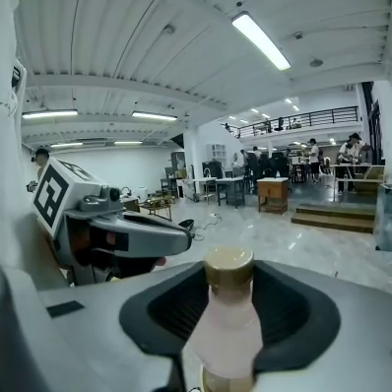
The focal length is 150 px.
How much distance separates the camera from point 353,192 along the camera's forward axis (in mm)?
2284

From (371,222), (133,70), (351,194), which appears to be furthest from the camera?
(351,194)

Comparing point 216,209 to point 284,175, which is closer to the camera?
point 284,175

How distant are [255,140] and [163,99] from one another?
11.016 ft

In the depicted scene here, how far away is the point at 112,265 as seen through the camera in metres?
0.15

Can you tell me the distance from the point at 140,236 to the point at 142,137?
6.25 meters

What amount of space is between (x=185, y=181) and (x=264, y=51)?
4.32 meters

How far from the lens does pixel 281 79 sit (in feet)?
7.04

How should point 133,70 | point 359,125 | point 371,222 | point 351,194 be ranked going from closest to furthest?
point 371,222 → point 133,70 → point 351,194 → point 359,125

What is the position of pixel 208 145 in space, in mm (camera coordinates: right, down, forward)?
(394, -1795, 5123)

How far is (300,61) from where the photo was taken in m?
1.51

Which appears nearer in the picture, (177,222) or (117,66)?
(117,66)

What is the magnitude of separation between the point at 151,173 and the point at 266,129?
478.4cm

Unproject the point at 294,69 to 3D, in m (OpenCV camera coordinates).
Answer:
(1.628, -2.309, 1.762)

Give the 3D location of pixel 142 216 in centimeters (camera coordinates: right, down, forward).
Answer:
(-6.7, 2.6, 18.8)

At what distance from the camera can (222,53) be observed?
5.504 ft

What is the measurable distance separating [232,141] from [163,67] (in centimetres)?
388.0

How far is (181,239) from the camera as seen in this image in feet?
0.50

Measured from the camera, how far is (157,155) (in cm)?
608.7

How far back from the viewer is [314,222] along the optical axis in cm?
196.2

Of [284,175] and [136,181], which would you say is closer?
[284,175]

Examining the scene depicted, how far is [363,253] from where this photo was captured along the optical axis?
0.99 metres

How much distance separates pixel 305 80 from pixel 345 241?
3026 millimetres
